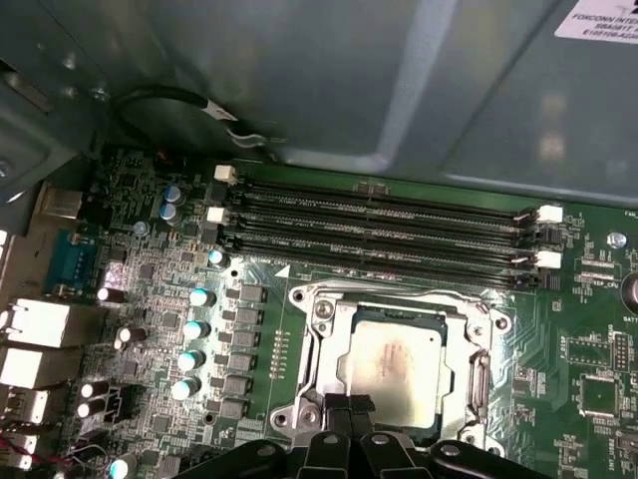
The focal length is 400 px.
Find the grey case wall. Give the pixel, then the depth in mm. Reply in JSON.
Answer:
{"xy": [379, 80], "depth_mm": 125}

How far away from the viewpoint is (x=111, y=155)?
0.202 meters

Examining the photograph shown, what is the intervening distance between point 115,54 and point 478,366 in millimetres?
185

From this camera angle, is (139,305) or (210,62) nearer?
(210,62)

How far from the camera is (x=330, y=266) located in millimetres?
187

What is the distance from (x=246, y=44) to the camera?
0.388 feet

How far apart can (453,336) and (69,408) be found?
17.7 cm

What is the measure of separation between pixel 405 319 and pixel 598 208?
0.363ft

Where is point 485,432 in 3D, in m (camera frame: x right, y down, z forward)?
(0.072, 0.081, 0.169)

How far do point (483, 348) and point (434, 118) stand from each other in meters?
0.103

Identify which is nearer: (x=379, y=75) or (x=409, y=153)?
(x=379, y=75)

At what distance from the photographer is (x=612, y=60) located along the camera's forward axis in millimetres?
100

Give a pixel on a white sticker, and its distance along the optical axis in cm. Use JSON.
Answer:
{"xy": [600, 21], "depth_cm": 8.9}

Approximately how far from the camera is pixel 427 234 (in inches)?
7.39

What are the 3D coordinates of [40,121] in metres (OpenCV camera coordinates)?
(-0.094, -0.042, 0.132)

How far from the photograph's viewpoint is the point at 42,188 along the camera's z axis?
0.169 meters

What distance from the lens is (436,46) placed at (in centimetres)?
10.5

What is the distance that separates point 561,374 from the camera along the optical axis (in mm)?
176
